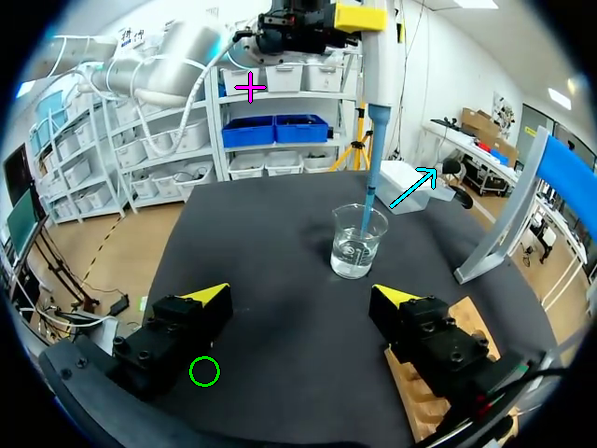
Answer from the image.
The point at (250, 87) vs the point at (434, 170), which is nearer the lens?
The point at (250, 87).
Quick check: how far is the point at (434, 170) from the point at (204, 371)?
282 centimeters.
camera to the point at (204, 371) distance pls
14 centimeters.
